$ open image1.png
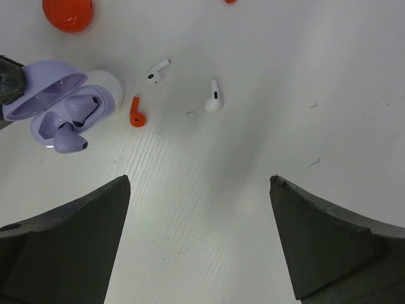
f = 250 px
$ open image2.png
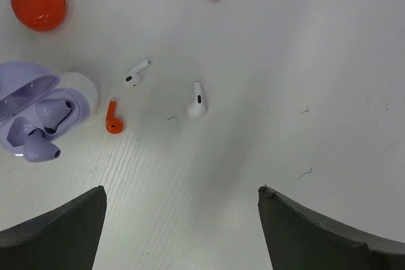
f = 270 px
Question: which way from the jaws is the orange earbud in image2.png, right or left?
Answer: left

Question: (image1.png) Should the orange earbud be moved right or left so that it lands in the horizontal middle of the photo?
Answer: right

